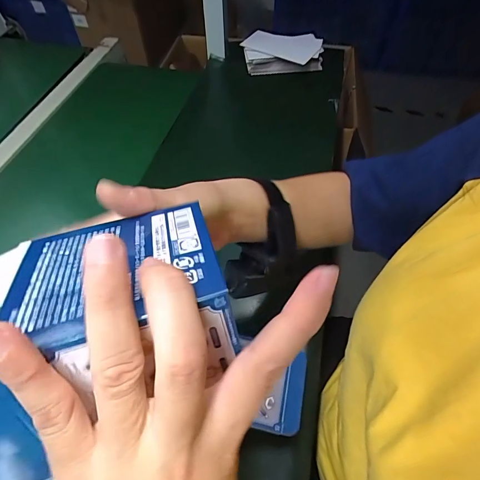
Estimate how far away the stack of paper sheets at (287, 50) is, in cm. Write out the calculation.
Edge pixels: (240, 45), (323, 40)
Actual size ≈ 18.3 cm
Size in the image = √((323 - 240)² + (45 - 40)²) = 83 px
Focal length ≈ 340 px
Distance = focal length · actual size / size in the image = 340 · 18.3 / 83 = 75.0 cm
